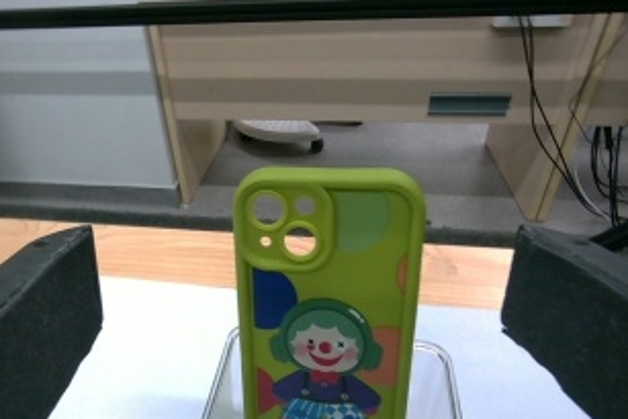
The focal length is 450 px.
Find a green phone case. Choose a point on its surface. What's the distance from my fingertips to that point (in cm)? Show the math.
Where the fingertips would meet: at (297, 247), depth ≈ 11.2 cm
Green phone case: at (326, 309), depth ≈ 19.0 cm
Forward = object depth − fingertip depth = 19.0 − 11.2 = 7.8 cm
Right of the fingertips ≈ 1.9 cm
Down from the fingertips ≈ 3.2 cm
Straight-line distance = √(forward² + right² + down²) = √(7.8² + 1.9² + 3.2²) = 8.6 cm
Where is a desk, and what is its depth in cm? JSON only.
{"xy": [404, 62], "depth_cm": 120.9}
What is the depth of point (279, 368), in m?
0.20
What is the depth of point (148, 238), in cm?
43.6
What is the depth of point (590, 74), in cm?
113.3
